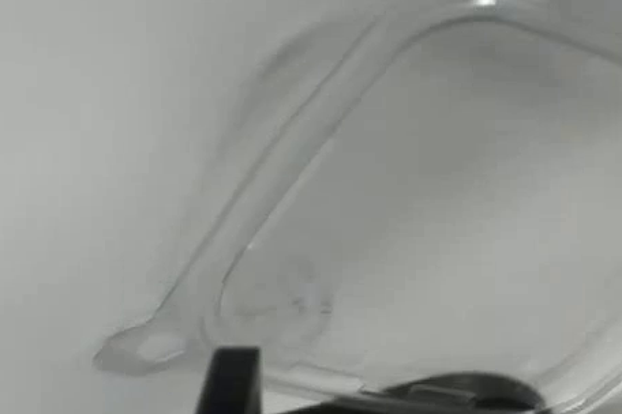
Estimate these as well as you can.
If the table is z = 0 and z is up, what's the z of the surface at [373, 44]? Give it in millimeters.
0 millimeters
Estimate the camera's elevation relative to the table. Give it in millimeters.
214 millimeters
